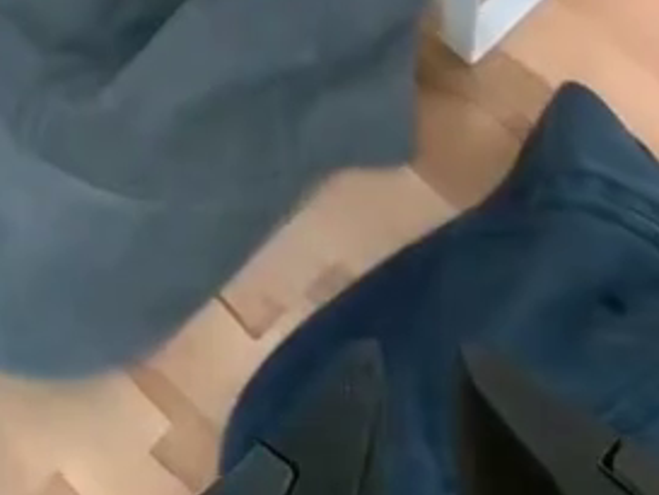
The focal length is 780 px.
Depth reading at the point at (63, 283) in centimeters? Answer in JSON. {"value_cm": 27.2}
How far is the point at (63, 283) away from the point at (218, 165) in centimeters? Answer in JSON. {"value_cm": 6.7}
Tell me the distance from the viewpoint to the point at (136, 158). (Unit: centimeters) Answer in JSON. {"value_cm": 26.2}
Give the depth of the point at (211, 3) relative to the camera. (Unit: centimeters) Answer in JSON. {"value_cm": 26.1}
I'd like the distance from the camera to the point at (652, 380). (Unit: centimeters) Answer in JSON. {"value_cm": 24.7}
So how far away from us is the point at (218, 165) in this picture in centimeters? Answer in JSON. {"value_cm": 27.0}
